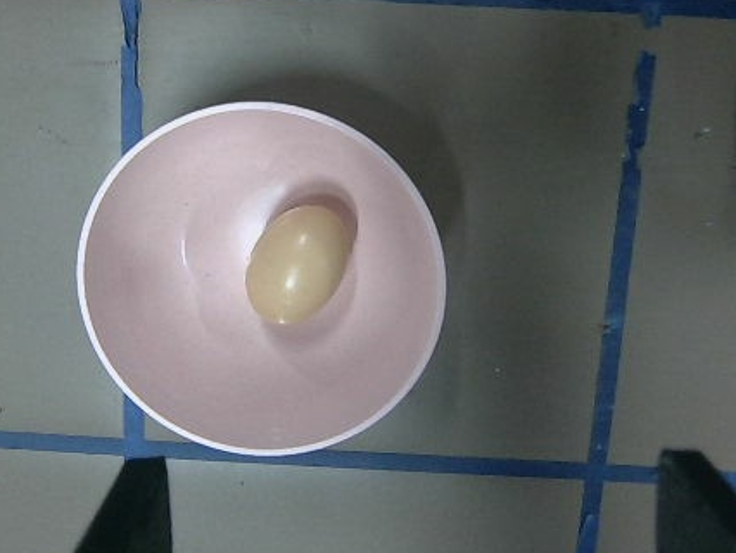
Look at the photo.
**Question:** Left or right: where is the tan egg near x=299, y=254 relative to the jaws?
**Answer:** It's left for the tan egg near x=299, y=254.

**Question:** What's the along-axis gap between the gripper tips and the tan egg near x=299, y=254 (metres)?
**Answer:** About 0.200 m.

